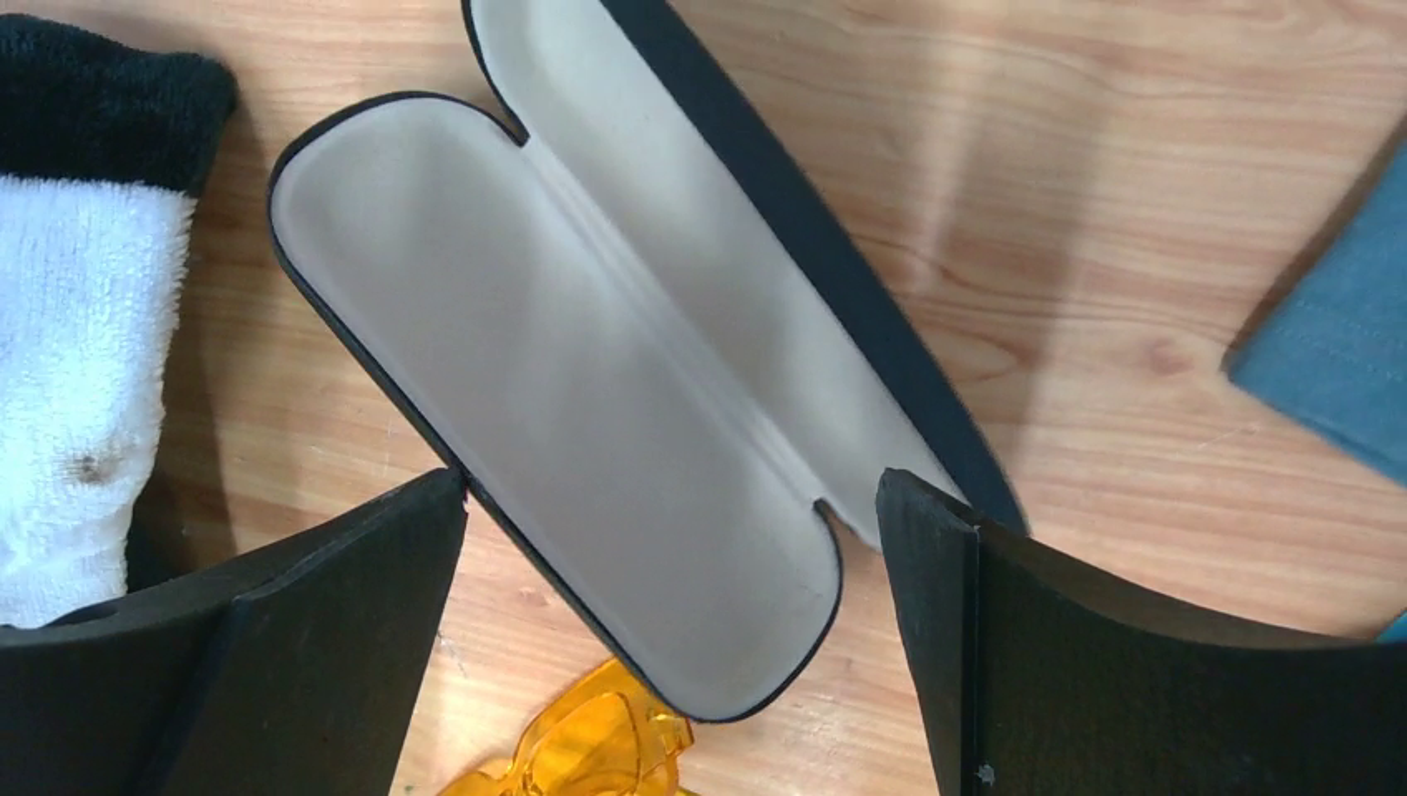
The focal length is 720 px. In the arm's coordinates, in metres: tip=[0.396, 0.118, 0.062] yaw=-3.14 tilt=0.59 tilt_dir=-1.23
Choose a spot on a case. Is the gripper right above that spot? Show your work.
Case: pixel (593, 286)
Going straight down, the gripper lands at: (687, 456)
Gap right in the picture ≈ -0.023 m
Gap up in the picture ≈ 0.038 m
Picture right, in the arm's axes = (cos(yaw), sin(yaw)) = (cos(-3.14), sin(-3.14)) = (-1.000, -0.002)
Picture up, in the arm's axes = (-sin(yaw), cos(yaw)) = (0.002, -1.000)
Move = gap right × picture right + gap up × picture up = -0.023 × (-1.000, -0.002) + 0.038 × (0.002, -1.000) = (0.023, -0.038) m
Target = tip + move = (0.396, 0.118) + (0.023, -0.038) = (0.419, 0.080) m
Length of the move = √(0.023² + (-0.038)²) = 0.044 m
Lined up (within 0.02 m)? 0.044 ≥ 0.02, so no
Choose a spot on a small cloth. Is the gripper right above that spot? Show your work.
Small cloth: pixel (115, 111)
Going straight down, the gripper lands at: (687, 456)
Gap right in the picture ≈ -0.134 m
Gap up in the picture ≈ 0.075 m
Picture right, in the arm's axes = (cos(yaw), sin(yaw)) = (cos(-3.14), sin(-3.14)) = (-1.000, -0.002)
Picture up, in the arm's axes = (-sin(yaw), cos(yaw)) = (0.002, -1.000)
Move = gap right × picture right + gap up × picture up = -0.134 × (-1.000, -0.002) + 0.075 × (0.002, -1.000) = (0.134, -0.075) m
Target = tip + move = (0.396, 0.118) + (0.134, -0.075) = (0.530, 0.043) m
Length of the move = √(0.134² + (-0.075)²) = 0.154 m
Lined up (within 0.02 m)? 0.154 ≥ 0.02, so no
